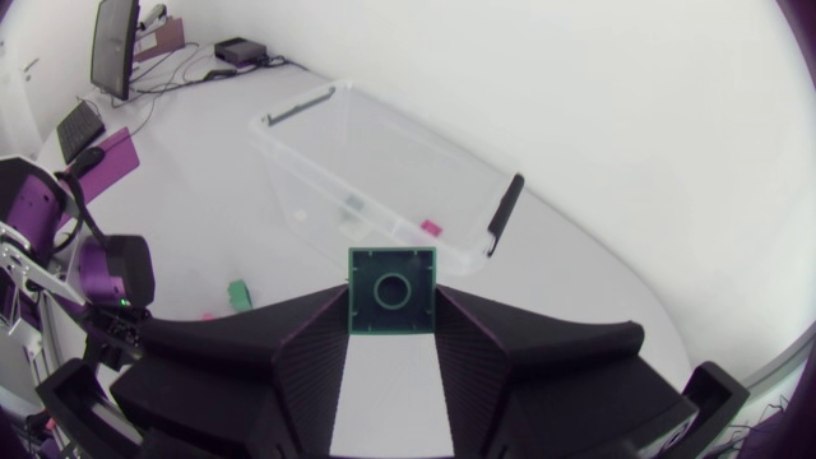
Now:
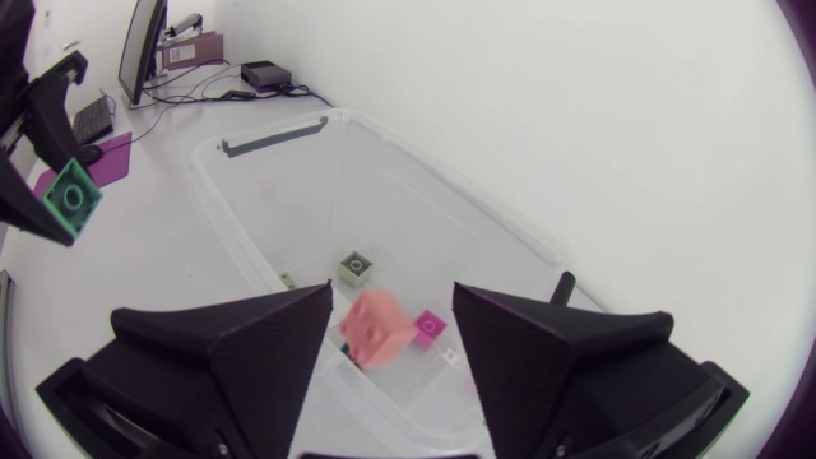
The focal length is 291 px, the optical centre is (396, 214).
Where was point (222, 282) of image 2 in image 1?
[263, 228]
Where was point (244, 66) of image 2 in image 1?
[218, 46]
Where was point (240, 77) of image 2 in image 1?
[214, 56]
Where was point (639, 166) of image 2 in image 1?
[578, 103]
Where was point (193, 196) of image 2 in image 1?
[213, 168]
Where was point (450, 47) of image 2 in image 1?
[416, 15]
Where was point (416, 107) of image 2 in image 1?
[389, 66]
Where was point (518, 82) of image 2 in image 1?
[475, 41]
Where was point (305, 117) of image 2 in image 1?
[318, 90]
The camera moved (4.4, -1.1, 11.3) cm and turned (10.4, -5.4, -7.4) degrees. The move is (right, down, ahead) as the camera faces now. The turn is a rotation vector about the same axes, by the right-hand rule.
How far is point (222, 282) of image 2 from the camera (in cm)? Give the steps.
In image 1: (263, 228)
Lens distortion: too large to triangulate
Depth ≈ 29.9 cm
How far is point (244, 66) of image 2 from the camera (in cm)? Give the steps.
In image 1: (218, 46)
Lens distortion: too large to triangulate
Depth ≈ 84.4 cm
